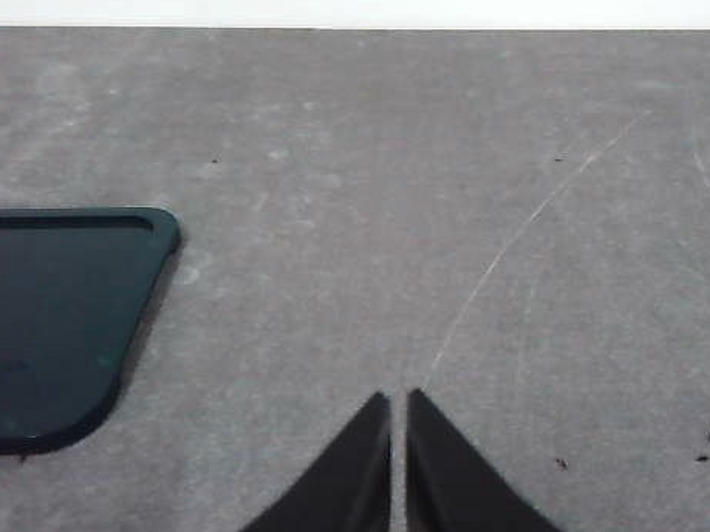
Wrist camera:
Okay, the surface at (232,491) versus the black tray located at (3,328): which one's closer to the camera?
surface at (232,491)
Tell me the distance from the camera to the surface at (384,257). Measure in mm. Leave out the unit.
361
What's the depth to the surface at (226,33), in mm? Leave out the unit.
663
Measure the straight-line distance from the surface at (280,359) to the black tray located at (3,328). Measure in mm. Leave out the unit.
122
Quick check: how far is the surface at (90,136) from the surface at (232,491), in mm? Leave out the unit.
313
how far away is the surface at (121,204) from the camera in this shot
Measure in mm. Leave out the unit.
407
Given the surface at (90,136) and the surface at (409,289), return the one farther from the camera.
surface at (90,136)
